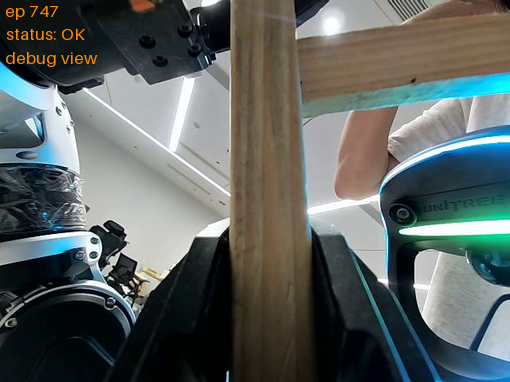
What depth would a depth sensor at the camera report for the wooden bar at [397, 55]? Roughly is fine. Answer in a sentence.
The range from the camera to the wooden bar at [397, 55] is 91 mm.
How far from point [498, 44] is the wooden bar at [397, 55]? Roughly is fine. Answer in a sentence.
The actual distance between the wooden bar at [397, 55] and point [498, 44] is close to 39 mm.
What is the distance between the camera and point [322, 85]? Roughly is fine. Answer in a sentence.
In camera coordinates, point [322, 85] has a depth of 90 mm.
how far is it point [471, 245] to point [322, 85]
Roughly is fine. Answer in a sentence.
A straight line from point [471, 245] to point [322, 85] would be 126 mm long.
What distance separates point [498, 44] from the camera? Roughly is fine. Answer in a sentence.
From the lens, point [498, 44] is about 89 mm away.
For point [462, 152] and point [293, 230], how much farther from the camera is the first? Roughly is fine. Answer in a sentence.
The range offset of point [462, 152] beyond point [293, 230] is 50 mm.
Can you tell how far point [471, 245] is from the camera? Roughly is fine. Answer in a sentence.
Looking through the camera, point [471, 245] is about 137 mm away.
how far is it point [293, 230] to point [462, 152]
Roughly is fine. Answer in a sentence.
The distance of point [293, 230] from point [462, 152] is about 107 mm.
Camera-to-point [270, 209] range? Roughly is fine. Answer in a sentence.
The distance between the camera and point [270, 209] comes out to 70 mm.
